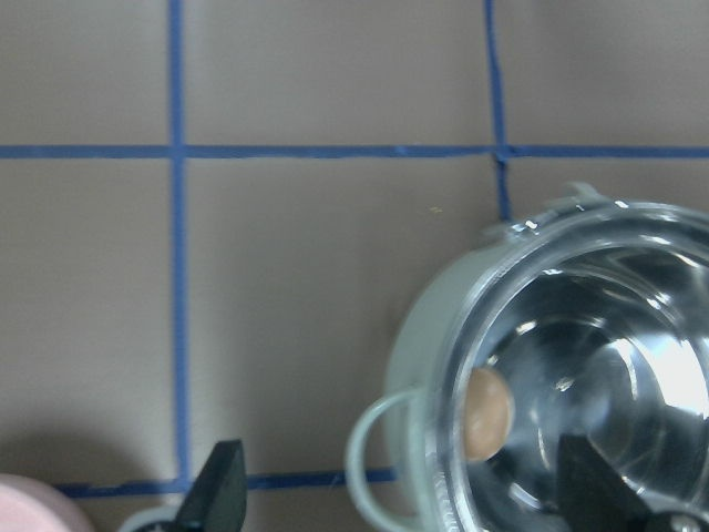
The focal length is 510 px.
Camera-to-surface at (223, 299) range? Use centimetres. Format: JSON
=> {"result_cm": 36.9}
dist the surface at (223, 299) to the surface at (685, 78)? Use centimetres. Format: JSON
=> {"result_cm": 41.2}
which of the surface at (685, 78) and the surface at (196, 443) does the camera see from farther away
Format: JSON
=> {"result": "surface at (685, 78)"}
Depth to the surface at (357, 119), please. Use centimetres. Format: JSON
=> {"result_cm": 39.2}
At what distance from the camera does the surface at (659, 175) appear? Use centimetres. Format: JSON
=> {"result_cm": 41.0}
